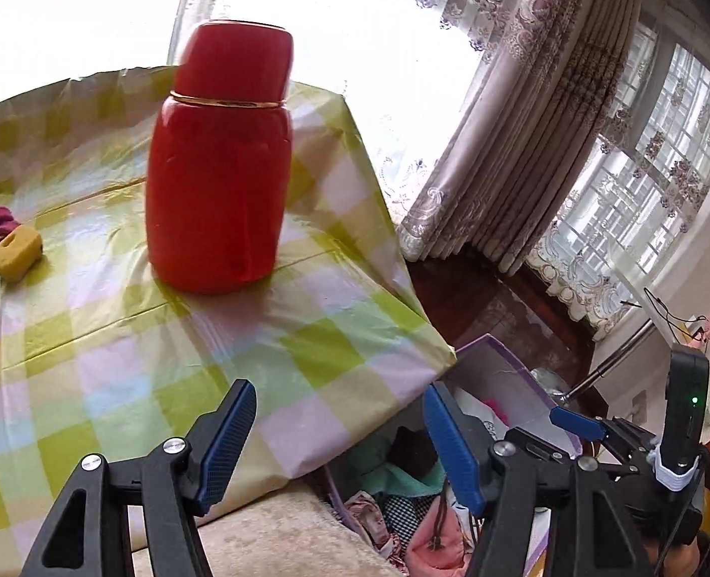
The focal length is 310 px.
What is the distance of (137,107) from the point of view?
360mm

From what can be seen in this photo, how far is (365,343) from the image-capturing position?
0.280m

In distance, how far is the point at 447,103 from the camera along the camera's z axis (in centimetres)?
99.8

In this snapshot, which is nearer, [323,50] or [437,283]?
[323,50]

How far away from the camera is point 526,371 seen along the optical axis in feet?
1.231

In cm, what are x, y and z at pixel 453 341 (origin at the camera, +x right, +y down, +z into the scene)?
(42.9, 22.3, 128.1)

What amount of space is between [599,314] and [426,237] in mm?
1237

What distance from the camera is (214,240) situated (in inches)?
8.63

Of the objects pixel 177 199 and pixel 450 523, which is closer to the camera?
pixel 177 199

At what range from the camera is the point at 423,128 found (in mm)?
1066

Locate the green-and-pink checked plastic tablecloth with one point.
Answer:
(107,339)

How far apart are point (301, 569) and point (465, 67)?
1.322m

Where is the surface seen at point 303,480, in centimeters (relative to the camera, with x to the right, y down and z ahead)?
(-3.7, 14.2, 19.6)

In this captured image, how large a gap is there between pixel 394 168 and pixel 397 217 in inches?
10.68

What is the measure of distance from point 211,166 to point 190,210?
0.125 ft

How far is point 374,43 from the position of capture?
65.1 centimetres

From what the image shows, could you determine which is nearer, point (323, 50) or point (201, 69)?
point (201, 69)

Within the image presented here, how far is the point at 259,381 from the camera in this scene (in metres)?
0.218
